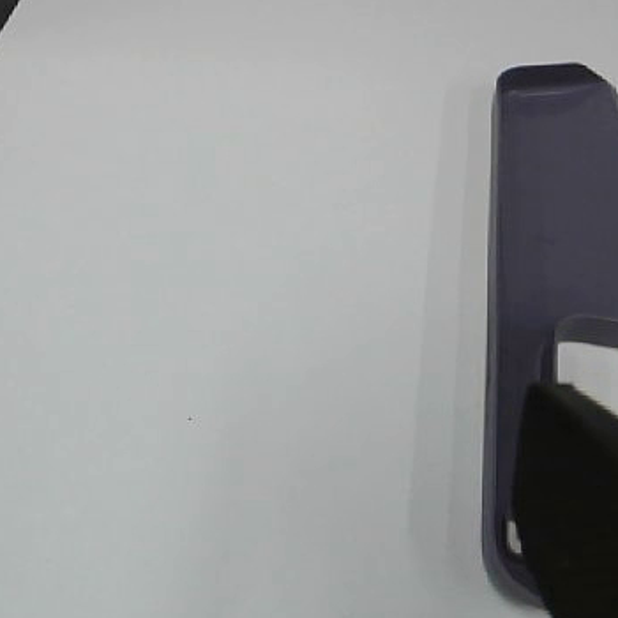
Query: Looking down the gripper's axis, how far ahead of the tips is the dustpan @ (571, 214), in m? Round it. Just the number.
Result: 0.39
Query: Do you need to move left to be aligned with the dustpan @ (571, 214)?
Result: No.
